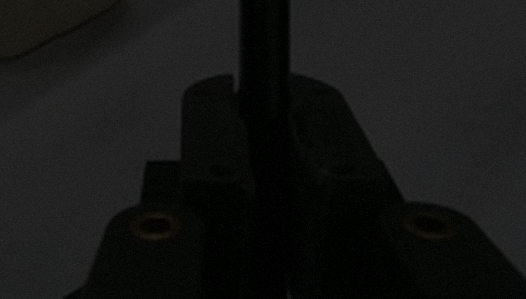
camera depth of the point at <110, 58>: 0.253 meters
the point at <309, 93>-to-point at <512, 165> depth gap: 0.142 meters
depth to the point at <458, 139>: 0.236 meters
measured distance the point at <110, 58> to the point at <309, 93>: 0.182 meters
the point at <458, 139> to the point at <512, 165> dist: 0.020 meters
